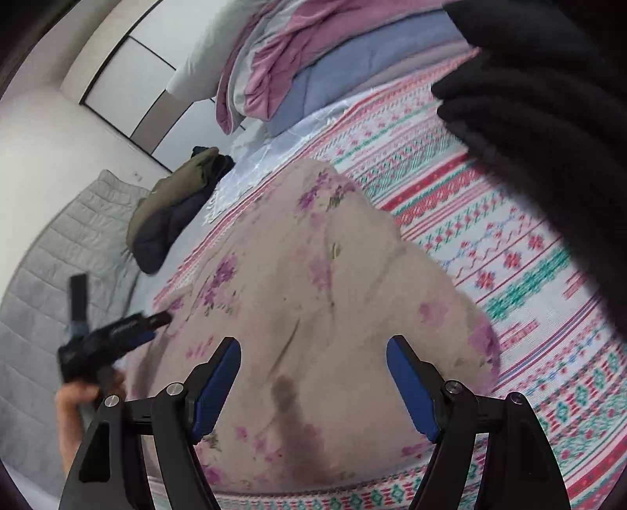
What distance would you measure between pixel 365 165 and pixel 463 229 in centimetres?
17.5

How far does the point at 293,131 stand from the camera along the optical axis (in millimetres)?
527

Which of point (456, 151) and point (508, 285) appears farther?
point (456, 151)

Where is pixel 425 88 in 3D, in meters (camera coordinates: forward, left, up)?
(0.338, -0.206, 0.315)

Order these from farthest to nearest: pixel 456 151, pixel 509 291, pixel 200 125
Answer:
pixel 200 125 → pixel 456 151 → pixel 509 291

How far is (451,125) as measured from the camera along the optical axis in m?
0.190

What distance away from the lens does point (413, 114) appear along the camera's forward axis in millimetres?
312

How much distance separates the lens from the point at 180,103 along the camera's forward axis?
1435 millimetres

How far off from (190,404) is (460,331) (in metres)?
0.109

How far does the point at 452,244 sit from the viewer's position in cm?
17.3

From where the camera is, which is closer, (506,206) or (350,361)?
(350,361)

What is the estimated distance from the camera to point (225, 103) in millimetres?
533

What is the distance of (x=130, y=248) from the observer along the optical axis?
81.8cm

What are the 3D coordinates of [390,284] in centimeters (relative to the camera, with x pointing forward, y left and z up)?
(11.6, -3.9, -1.4)

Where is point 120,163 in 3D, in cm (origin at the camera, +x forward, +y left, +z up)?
(131.1, 145.8, 73.3)

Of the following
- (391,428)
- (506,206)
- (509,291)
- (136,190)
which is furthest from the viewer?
(136,190)

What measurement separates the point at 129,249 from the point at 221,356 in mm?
1075

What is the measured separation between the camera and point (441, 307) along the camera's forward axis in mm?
97

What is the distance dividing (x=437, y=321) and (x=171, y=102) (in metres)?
2.172

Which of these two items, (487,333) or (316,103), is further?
(316,103)

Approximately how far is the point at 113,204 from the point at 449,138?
150.8cm

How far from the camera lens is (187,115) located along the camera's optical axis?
60.03 inches

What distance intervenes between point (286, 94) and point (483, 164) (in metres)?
0.461
